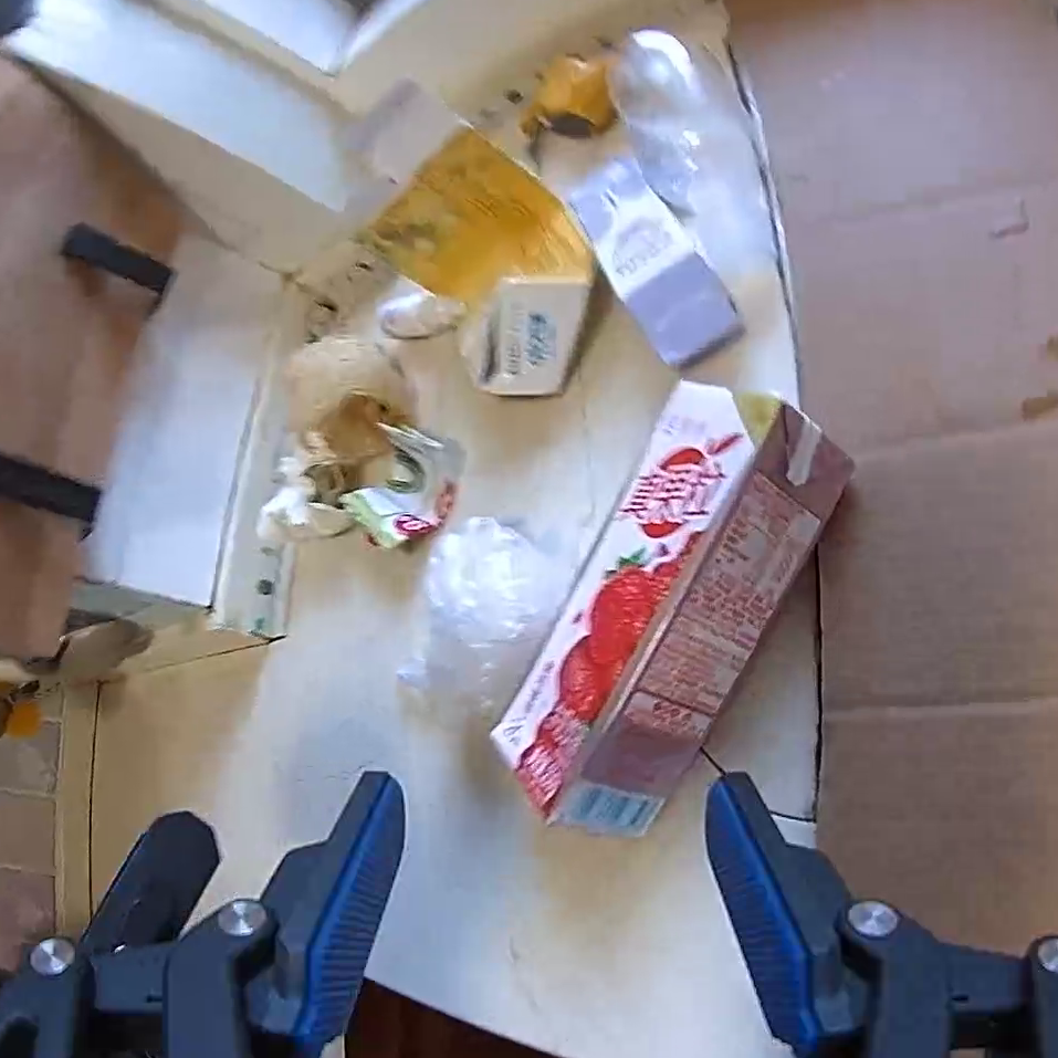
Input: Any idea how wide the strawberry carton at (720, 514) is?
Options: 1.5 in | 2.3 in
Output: 2.3 in
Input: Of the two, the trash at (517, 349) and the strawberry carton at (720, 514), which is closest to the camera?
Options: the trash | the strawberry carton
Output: the strawberry carton
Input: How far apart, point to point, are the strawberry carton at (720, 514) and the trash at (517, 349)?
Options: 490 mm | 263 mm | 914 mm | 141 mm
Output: 141 mm
